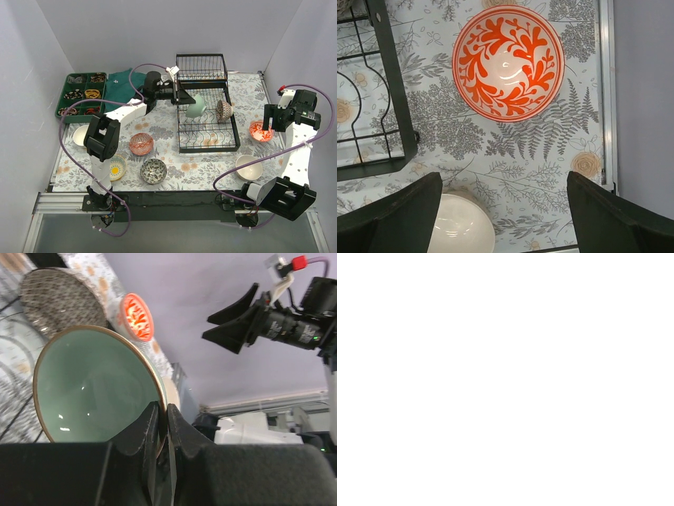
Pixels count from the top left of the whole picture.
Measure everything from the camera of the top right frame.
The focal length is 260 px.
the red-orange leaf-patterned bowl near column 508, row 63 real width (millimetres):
114
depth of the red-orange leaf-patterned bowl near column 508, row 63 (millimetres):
306
